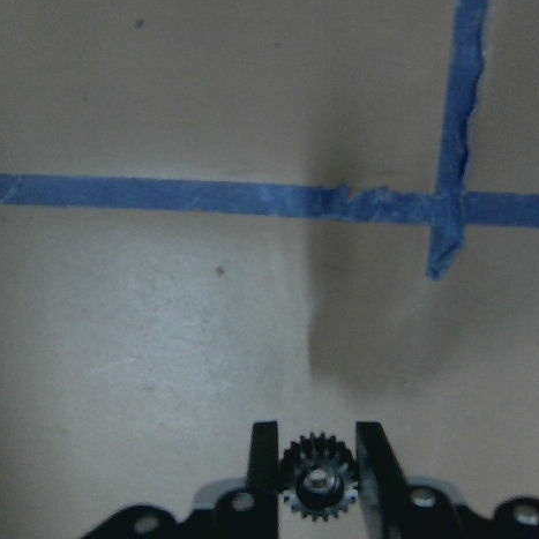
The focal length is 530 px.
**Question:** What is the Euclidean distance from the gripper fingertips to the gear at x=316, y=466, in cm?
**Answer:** 0.9 centimetres away.

